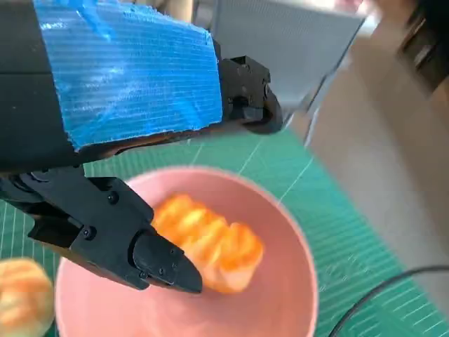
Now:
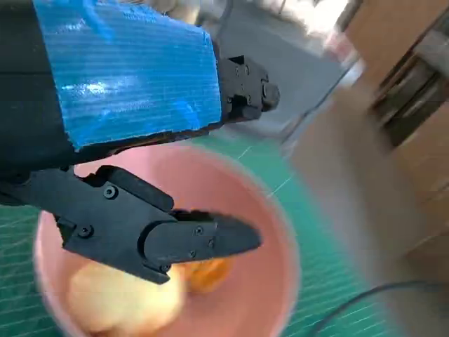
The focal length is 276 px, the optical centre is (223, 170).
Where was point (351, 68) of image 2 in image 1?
[367, 17]
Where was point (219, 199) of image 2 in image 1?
[234, 206]
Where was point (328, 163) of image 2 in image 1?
[359, 121]
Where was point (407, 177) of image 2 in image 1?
out of view
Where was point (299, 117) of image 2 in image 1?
[317, 84]
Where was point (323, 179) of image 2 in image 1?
[355, 139]
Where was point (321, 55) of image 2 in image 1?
[330, 13]
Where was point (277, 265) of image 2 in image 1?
[297, 273]
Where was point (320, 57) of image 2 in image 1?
[329, 16]
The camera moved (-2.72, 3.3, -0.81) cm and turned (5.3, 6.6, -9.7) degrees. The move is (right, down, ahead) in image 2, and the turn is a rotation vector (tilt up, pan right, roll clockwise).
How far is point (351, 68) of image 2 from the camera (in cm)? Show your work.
Same point in image 1: (367, 17)
Lens distortion: small
Without the rotation = (367, 17) rotated by (-5.3, -6.6, 9.7) degrees = (343, 77)
Parallax in y = 77 - 68 = 9 px, too small to triangulate
Estimated depth ~ 83.5 cm
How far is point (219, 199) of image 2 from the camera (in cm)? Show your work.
Same point in image 1: (234, 206)
Lens distortion: small
Without the rotation = (234, 206) rotated by (-5.3, -6.6, 9.7) degrees = (194, 231)
Parallax in y = 231 - 199 = 32 px
Pixels from centre = 231 - 170 = 61 px
Depth = (focal length * move down - pixels from centre * move ahead) / parallax = (276 * 3.3 - 61 * (-0.81)) / 32 = (910.8 - (-49.41)) / 32 = 960.21 / 32 = 30.0 cm
